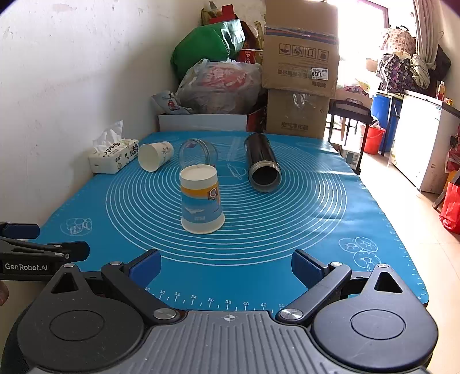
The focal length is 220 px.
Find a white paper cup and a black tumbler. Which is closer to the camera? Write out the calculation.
White paper cup: at (152, 155), depth: about 47.4 cm
Black tumbler: at (264, 172), depth: about 40.8 cm
Comparison: 40.8 < 47.4
Closer to the camera: black tumbler
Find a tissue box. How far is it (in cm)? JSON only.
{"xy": [109, 161], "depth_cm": 47.0}
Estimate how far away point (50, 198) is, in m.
0.35
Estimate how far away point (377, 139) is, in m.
1.96
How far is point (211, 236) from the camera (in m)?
0.31
